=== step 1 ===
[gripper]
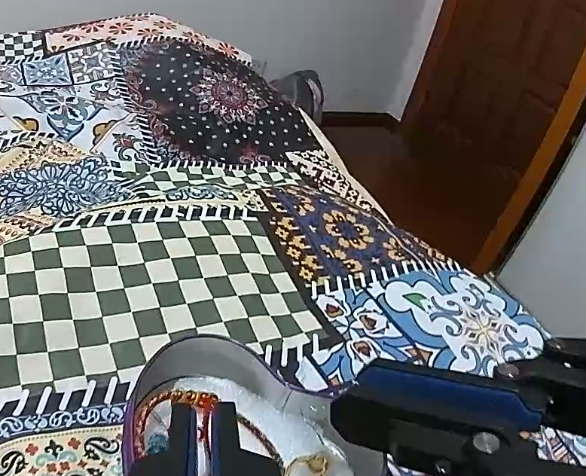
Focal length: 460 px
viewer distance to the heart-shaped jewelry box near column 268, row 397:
0.19 m.
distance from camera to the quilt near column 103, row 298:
0.21 m.
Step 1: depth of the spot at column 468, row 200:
1.95 m.
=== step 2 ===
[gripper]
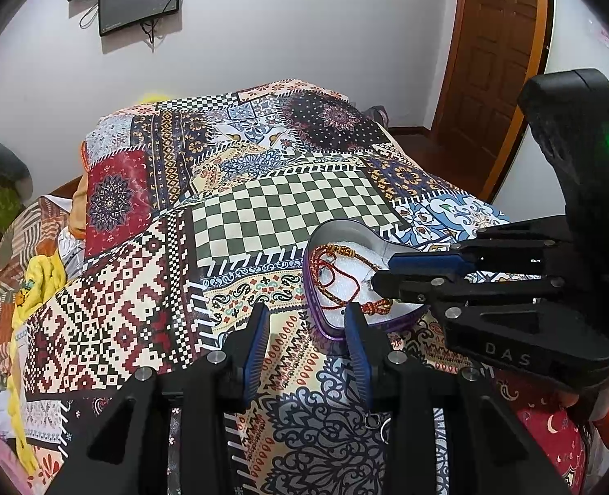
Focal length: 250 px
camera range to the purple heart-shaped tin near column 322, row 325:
0.14 m.
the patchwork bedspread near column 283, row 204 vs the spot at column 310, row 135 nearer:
The patchwork bedspread near column 283, row 204.
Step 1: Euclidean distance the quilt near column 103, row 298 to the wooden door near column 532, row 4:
1.97 m.
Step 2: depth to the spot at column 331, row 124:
0.58 m.
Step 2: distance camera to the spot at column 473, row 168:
1.55 m.
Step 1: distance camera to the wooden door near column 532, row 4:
1.52 m.
